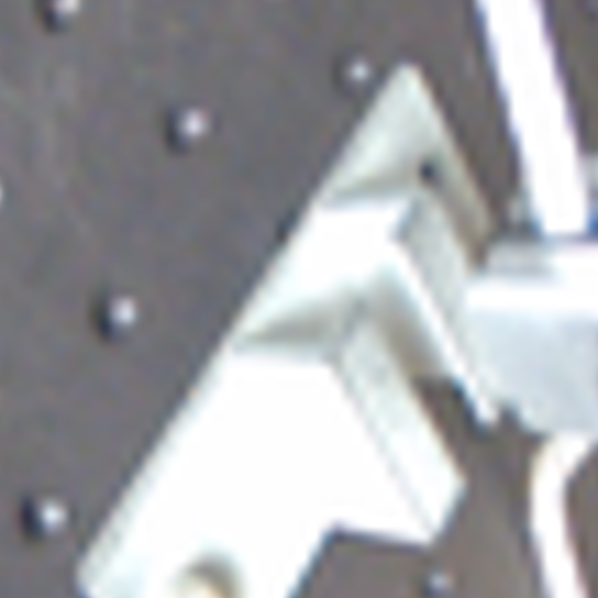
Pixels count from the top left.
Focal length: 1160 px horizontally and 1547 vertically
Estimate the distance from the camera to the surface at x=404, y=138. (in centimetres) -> 20.1
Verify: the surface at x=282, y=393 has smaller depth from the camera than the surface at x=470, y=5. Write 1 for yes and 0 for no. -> 1
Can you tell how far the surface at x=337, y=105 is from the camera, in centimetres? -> 19.5
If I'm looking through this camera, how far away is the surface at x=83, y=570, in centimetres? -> 16.4
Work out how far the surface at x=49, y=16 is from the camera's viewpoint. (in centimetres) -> 16.3
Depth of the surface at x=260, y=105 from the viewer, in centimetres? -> 18.5
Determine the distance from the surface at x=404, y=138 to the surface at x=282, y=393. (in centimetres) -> 4.8
